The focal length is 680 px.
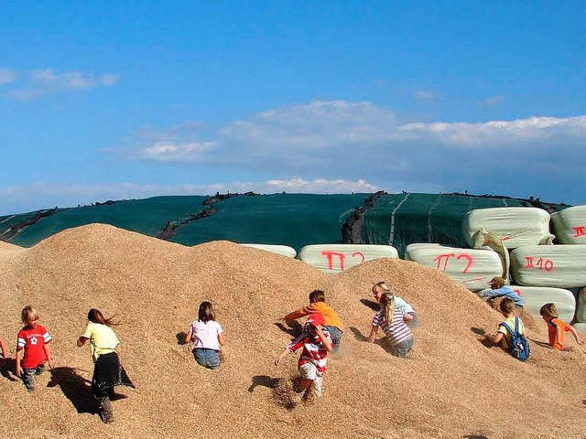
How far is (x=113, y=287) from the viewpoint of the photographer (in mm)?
8094

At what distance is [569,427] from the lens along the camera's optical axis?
6.87 m

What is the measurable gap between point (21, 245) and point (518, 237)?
10.2 meters

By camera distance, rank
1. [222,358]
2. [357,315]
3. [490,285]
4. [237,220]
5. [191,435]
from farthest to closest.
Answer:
[237,220]
[490,285]
[357,315]
[222,358]
[191,435]

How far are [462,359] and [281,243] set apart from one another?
6402 mm

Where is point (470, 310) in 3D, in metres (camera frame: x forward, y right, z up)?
(9.94, 2.60, -1.34)

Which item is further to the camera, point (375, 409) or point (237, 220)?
point (237, 220)

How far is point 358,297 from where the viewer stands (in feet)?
31.4

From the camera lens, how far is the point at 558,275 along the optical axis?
1198 cm

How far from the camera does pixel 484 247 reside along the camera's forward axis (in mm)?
12234

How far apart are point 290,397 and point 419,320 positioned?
10.5 feet

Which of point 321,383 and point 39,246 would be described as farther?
point 39,246

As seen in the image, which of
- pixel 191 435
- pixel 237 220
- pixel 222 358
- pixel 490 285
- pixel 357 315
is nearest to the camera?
pixel 191 435

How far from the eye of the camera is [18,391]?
20.6ft

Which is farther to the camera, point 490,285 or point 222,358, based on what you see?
point 490,285

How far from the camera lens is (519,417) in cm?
715

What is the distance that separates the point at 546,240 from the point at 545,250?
0.47 meters

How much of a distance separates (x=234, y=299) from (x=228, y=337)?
752 millimetres

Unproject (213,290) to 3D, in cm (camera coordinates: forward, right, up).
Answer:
(852, -100, -89)

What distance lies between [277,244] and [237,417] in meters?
7.85

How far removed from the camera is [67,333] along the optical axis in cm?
726

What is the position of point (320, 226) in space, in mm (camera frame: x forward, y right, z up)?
(14898, 616, -151)

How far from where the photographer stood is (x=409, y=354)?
8.27 m
